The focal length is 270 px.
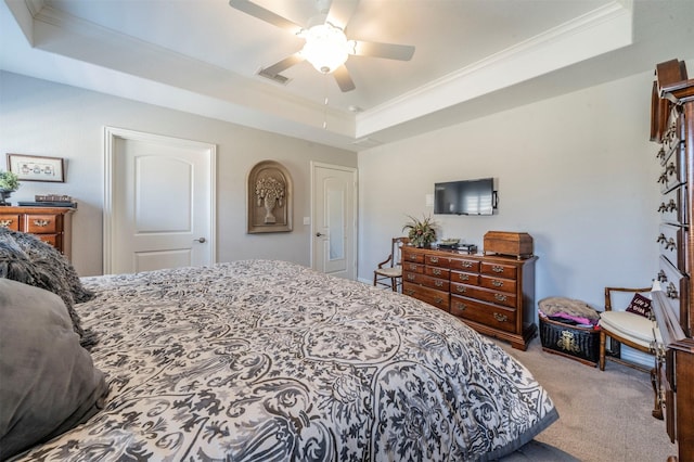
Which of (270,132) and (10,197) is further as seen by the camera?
(270,132)

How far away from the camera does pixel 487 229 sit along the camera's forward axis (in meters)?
3.18

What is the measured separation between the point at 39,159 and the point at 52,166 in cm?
9

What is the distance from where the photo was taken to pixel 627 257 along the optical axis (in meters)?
2.29

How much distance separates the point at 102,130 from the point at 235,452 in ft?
11.1

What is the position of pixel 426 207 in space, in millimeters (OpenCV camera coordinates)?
(1136, -332, 3826)

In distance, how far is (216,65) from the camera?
8.71ft

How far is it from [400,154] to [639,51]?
8.37ft

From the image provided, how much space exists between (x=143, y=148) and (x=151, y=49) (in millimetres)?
1025

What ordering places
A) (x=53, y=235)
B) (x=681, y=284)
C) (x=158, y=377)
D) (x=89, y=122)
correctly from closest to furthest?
(x=158, y=377) < (x=681, y=284) < (x=53, y=235) < (x=89, y=122)

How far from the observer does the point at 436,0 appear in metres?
1.83

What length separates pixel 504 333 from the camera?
8.39ft

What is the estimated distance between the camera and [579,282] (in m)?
2.53

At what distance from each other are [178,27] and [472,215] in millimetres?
3386

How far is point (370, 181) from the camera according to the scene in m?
4.67

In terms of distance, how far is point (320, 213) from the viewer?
4402mm

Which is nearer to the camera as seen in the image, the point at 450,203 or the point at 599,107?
the point at 599,107

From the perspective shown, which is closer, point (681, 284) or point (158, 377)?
point (158, 377)

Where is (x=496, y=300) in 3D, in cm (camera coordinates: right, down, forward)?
(144, 68, 260)

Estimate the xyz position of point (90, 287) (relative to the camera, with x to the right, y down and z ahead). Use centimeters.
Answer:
(-153, 34, 160)

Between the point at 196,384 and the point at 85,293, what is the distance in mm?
1197

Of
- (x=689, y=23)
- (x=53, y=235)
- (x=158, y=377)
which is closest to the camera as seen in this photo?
(x=158, y=377)

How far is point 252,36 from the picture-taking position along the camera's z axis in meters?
2.21
